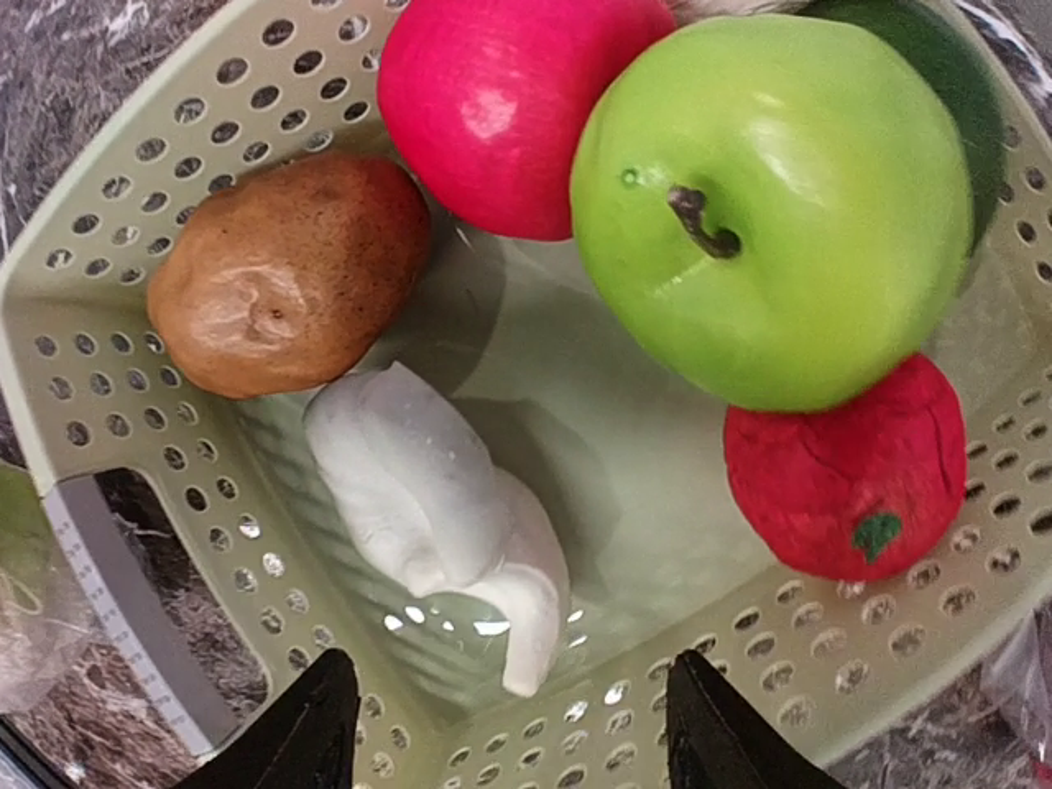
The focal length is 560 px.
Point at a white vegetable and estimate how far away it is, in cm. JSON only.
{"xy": [444, 521], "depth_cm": 12.3}
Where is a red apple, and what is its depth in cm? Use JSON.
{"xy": [490, 89], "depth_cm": 10.1}
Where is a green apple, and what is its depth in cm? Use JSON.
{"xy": [773, 193], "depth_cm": 7.1}
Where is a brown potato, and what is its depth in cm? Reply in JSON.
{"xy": [290, 270], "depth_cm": 12.5}
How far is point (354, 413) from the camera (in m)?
0.137
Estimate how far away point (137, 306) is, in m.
0.164
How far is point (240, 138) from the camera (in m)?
0.133
